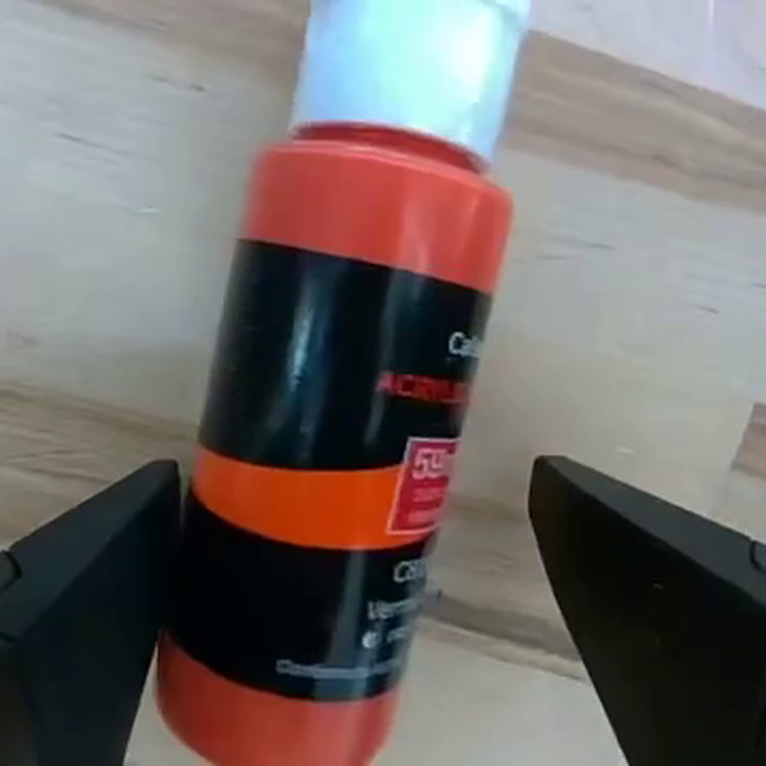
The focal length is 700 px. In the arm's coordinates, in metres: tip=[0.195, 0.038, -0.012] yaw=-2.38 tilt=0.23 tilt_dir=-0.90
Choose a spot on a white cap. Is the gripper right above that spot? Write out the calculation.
White cap: at (407, 77)
Spot straight below the gripper: (378, 498)
Offset right in the image: about 0.000 m
Offset up in the image: about 0.057 m
Image right, in the arm's axes = (cos(yaw), sin(yaw)) = (cos(-2.38), sin(-2.38)) = (-0.724, -0.690)
Image up, in the arm's axes = (-sin(yaw), cos(yaw)) = (0.690, -0.724)
Move = offset right * image right + offset up * image up = 0.000 * (-0.724, -0.690) + 0.057 * (0.690, -0.724) = (0.039, -0.041) m
Goal = tip + move = (0.195, 0.038) + (0.039, -0.041) = (0.234, -0.003) m
Distance to move = sqrt(0.039^2 + (-0.041)^2) = 0.057 m
Lined up (within 0.02 m)? 0.057 >= 0.02, so no
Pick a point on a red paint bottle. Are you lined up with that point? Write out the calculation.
Red paint bottle: at (343, 426)
Spot straight below the gripper: (378, 498)
Offset right in the image: about -0.007 m
Offset up in the image: about 0.015 m
Image right, in the arm's axes = (cos(yaw), sin(yaw)) = (cos(-2.38), sin(-2.38)) = (-0.724, -0.690)
Image up, in the arm's axes = (-sin(yaw), cos(yaw)) = (0.690, -0.724)
Move = offset right * image right + offset up * image up = -0.007 * (-0.724, -0.690) + 0.015 * (0.690, -0.724) = (0.015, -0.006) m
Goal = tip + move = (0.195, 0.038) + (0.015, -0.006) = (0.210, 0.032) m
Distance to move = sqrt(0.015^2 + (-0.006)^2) = 0.016 m
Lined up (within 0.02 m)? 0.016 < 0.02, so yes
